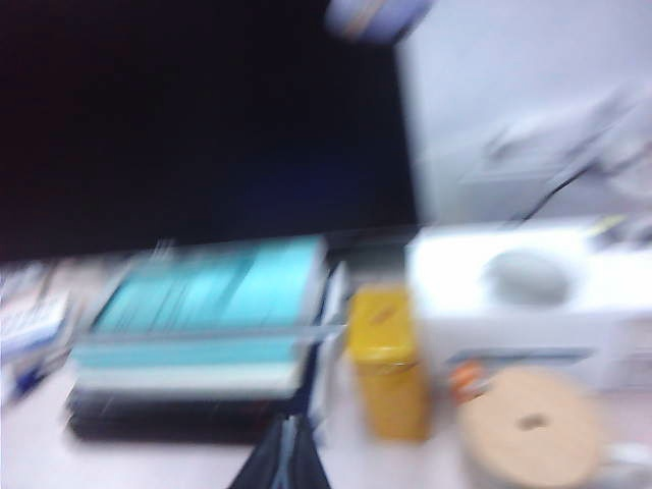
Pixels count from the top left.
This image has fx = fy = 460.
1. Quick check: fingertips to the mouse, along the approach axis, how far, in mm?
277 mm forward.
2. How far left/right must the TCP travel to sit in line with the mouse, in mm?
It's 173 mm to the right.
